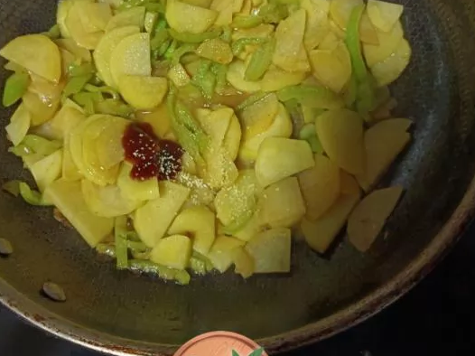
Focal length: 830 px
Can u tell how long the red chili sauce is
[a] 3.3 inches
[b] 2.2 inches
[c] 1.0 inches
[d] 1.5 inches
[d] 1.5 inches
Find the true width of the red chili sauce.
1.1 inches
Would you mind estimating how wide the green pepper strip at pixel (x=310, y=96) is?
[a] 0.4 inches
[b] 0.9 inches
[a] 0.4 inches
